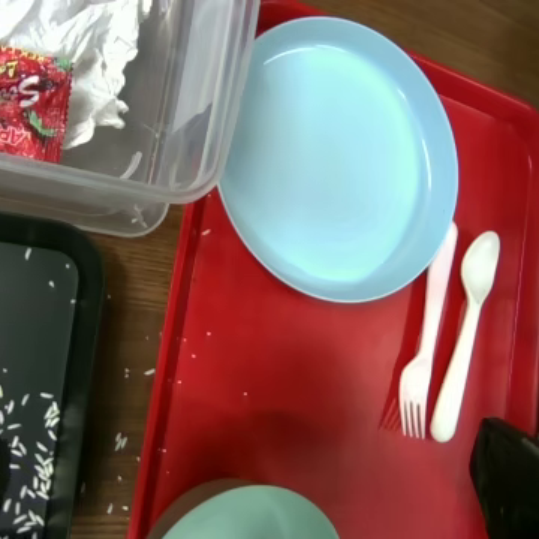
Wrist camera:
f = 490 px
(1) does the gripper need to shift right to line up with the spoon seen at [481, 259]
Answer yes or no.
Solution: yes
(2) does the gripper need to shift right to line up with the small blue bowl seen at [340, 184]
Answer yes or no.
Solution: yes
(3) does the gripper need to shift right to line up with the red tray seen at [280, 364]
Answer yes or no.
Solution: yes
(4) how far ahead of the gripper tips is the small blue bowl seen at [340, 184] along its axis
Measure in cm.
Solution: about 25.1 cm
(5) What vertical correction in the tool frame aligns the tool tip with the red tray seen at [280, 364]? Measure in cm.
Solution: down by 11.7 cm
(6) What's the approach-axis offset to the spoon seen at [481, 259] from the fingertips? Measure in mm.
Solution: about 259 mm
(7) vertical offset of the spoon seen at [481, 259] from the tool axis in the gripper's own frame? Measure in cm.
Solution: down by 7.9 cm
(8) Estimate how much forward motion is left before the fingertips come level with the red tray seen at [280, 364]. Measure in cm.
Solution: about 18.1 cm
